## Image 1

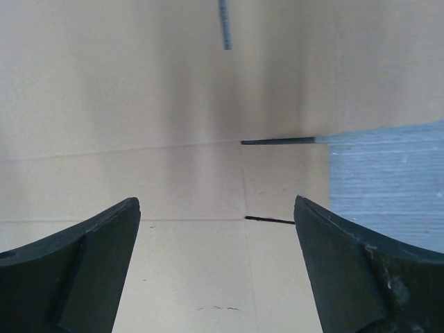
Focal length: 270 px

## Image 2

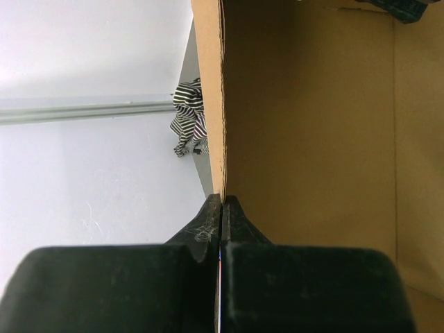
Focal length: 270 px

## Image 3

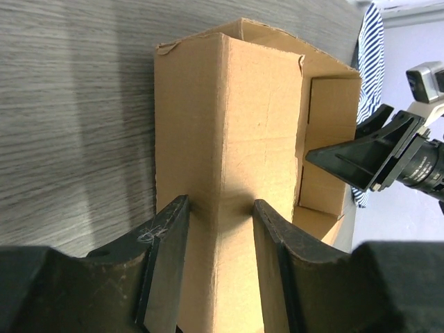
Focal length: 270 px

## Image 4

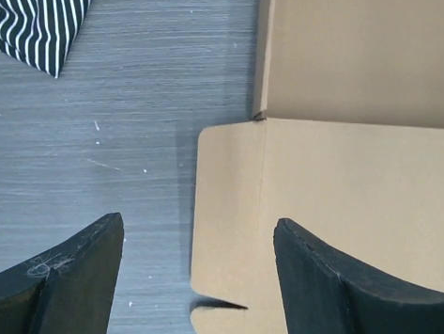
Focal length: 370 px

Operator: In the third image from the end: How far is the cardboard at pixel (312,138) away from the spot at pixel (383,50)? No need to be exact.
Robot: 9 cm
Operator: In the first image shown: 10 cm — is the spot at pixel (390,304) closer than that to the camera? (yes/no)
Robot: yes
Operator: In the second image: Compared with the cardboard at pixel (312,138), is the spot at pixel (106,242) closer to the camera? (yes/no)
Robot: no
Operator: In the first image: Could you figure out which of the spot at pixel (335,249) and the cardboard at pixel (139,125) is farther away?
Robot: the cardboard at pixel (139,125)
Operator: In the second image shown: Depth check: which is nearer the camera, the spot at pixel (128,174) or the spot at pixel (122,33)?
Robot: the spot at pixel (122,33)
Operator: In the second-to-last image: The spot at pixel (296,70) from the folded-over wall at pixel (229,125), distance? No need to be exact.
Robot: 6 cm
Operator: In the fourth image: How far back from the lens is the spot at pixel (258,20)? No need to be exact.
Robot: 37 cm
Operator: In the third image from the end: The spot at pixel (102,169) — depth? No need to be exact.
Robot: 76 cm
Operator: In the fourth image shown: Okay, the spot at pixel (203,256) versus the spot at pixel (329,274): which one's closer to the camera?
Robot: the spot at pixel (329,274)
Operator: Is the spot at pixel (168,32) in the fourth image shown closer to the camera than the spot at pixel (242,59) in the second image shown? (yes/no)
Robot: no
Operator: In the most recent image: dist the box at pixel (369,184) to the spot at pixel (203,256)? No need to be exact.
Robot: 16 cm
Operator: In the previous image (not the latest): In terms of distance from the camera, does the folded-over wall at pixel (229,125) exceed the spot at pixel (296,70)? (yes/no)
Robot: no
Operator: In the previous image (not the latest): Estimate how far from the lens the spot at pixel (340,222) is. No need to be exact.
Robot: 38 cm
